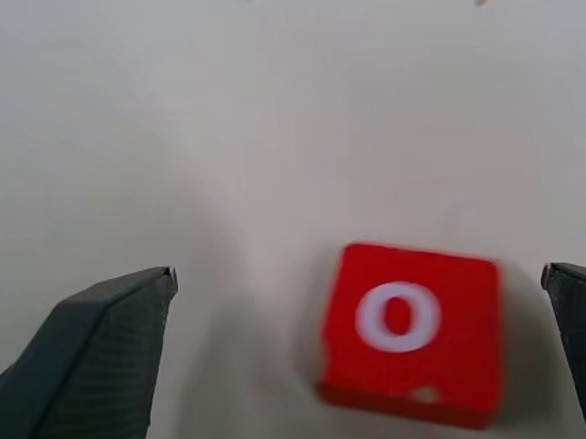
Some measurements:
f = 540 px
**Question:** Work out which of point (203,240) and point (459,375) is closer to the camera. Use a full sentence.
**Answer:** Of point (203,240) and point (459,375), the camera is closer to point (459,375).

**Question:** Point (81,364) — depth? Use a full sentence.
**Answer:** The camera depth at point (81,364) is 65 mm.

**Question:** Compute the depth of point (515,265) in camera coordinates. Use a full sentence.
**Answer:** The camera depth at point (515,265) is 111 mm.

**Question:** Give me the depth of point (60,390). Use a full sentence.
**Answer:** Along the camera's viewing axis, point (60,390) is 61 mm out.

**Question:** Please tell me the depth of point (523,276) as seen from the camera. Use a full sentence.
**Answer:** The distance between the camera and point (523,276) comes out to 109 mm.

